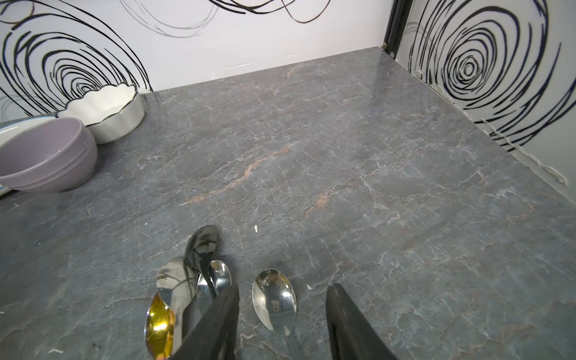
finger alignment to the steel spoon ... 0.8cm left, 8.0cm down
the steel spoon approach-axis distance ahead of gripper ... 5.3cm
